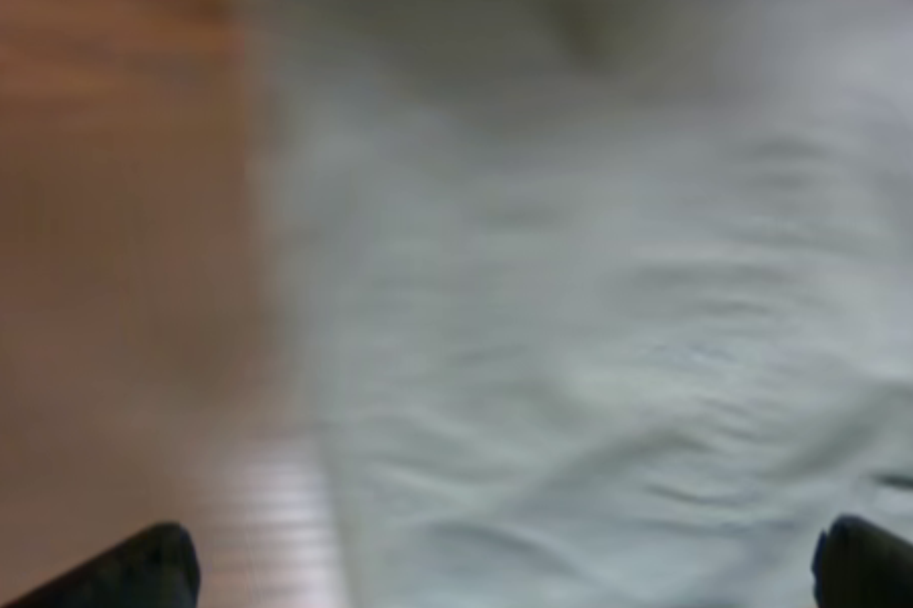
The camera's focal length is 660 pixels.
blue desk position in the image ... not found
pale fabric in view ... true
